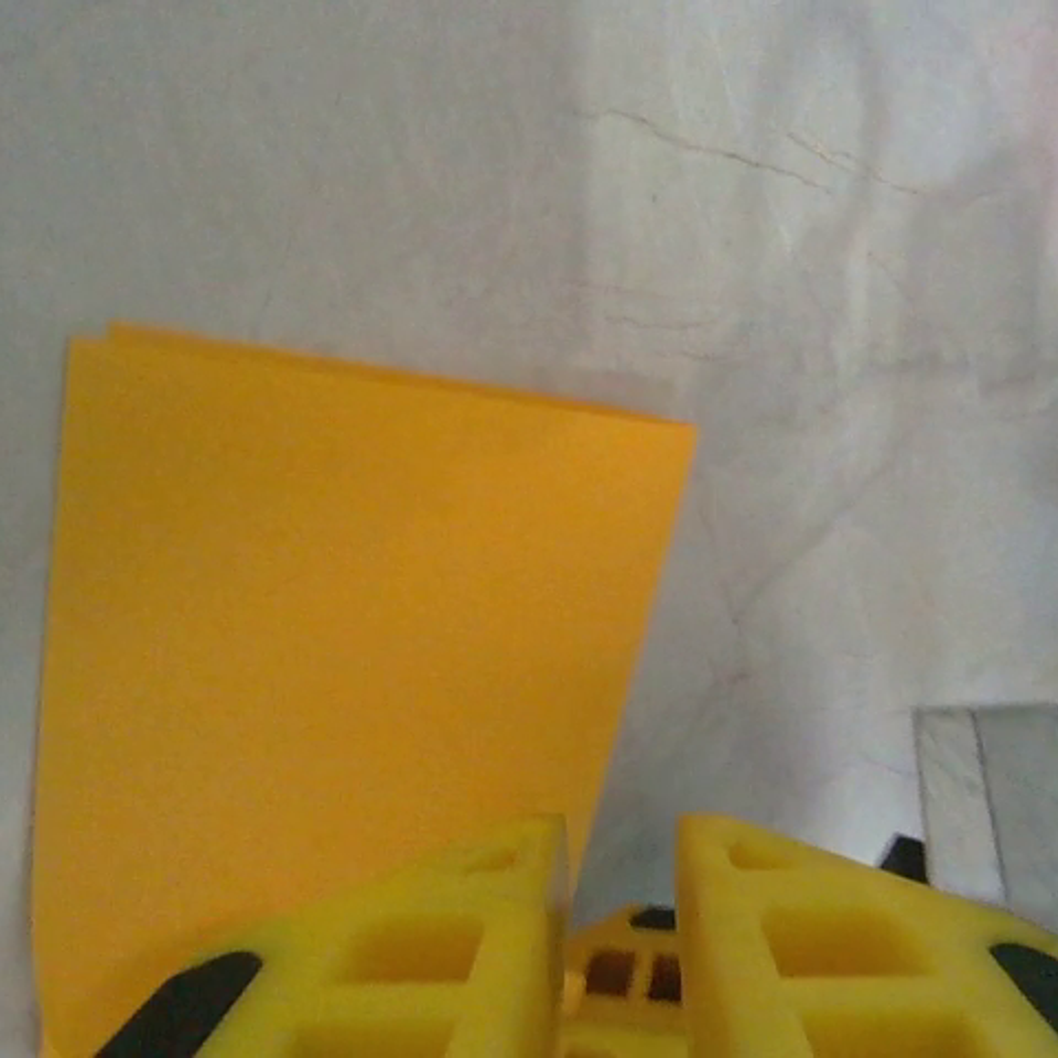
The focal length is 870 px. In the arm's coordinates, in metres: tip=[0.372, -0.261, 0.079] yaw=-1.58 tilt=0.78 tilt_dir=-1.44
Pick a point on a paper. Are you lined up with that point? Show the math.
Paper: at (349, 594)
Going straight down, the gripper lands at: (346, 668)
Error right in the picture ≈ 0.002 m
Error up in the picture ≈ 0.012 m
Picture right, in the arm's axes = (cos(yaw), sin(yaw)) = (cos(-1.58), sin(-1.58)) = (-0.009, -1.000)
Picture up, in the arm's axes = (-sin(yaw), cos(yaw)) = (1.000, -0.009)
Move = error right × picture right + error up × picture up = 0.002 × (-0.009, -1.000) + 0.012 × (1.000, -0.009) = (0.012, -0.002) m
Target = tip + move = (0.372, -0.261) + (0.012, -0.002) = (0.384, -0.263) m
Length of the move = √(0.012² + (-0.002)²) = 0.012 m
Lined up (within 0.02 m)? 0.012 < 0.02, so yes
